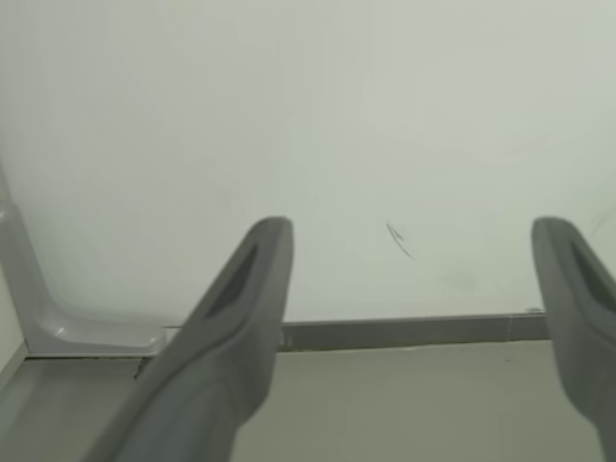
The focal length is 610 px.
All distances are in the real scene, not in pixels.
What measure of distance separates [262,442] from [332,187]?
300 millimetres

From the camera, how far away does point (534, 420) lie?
28.19 inches

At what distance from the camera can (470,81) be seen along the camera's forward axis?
2.080ft

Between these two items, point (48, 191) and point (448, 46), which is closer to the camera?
point (448, 46)

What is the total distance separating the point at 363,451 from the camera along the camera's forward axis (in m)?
0.714

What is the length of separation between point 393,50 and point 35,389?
2.014 feet

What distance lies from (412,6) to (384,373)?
1.518 feet

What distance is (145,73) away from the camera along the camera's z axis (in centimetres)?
66.6

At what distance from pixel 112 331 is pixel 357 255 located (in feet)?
0.999

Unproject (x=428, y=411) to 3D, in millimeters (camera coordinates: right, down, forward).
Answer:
(145, 217, 745)

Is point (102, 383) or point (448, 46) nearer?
point (448, 46)

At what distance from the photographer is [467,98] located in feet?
2.118

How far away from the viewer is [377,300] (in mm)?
809

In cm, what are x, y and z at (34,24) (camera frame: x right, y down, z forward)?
(-27.8, -21.2, 64.9)

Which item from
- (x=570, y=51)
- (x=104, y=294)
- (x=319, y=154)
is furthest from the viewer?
(x=104, y=294)

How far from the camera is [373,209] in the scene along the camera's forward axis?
0.734 m

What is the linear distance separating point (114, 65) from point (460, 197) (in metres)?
0.411

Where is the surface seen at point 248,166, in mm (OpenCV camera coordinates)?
(-66, -75, 716)

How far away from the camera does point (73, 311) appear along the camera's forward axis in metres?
0.844

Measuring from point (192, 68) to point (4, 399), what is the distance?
0.486 m

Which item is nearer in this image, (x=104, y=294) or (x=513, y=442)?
(x=513, y=442)

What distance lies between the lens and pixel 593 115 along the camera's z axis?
2.099 ft

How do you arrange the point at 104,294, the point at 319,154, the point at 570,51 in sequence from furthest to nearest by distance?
the point at 104,294
the point at 319,154
the point at 570,51
